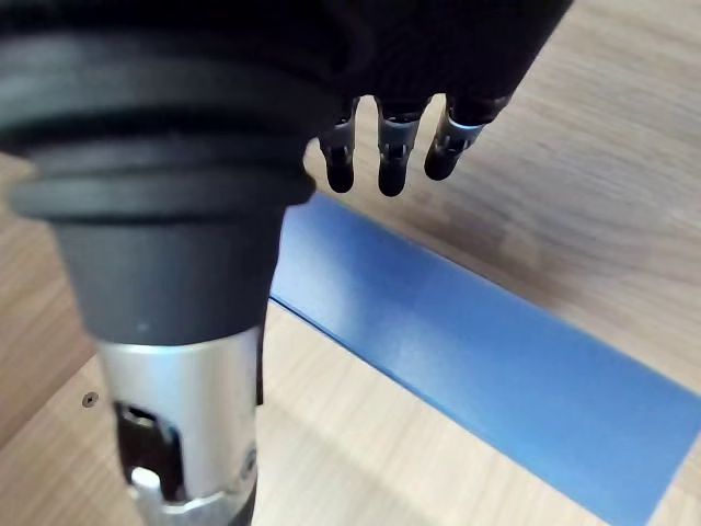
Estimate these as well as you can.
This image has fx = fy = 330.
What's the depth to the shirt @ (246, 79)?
No shirt in view, so I can't say.
At which pixel can you see the blue folder, and how far away, in cm?
(482, 361), 13.4 cm
